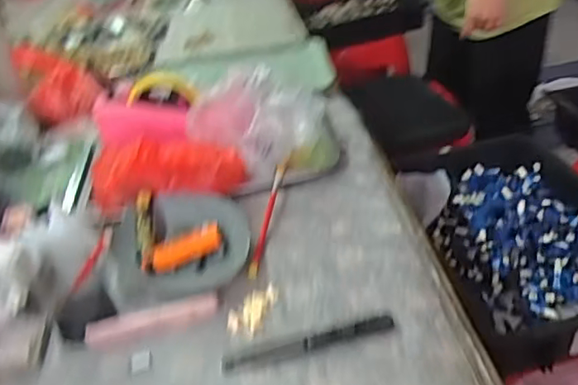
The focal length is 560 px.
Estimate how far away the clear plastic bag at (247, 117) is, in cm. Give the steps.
Edges: (218, 82), (312, 151)
True size ~ 13.8 cm
Size in the image = sqrt((312 - 218)**2 + (151 - 82)**2) = 117 px
Depth = focal length * true size / size in the image = 560 * 13.8 / 117 = 66.1 cm
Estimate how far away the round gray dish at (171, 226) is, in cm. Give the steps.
Edges: (106, 255), (249, 254)
True size ~ 14.5 cm
Size in the image = sqrt((249 - 106)**2 + (255 - 254)**2) = 143 px
Depth = focal length * true size / size in the image = 560 * 14.5 / 143 = 56.8 cm
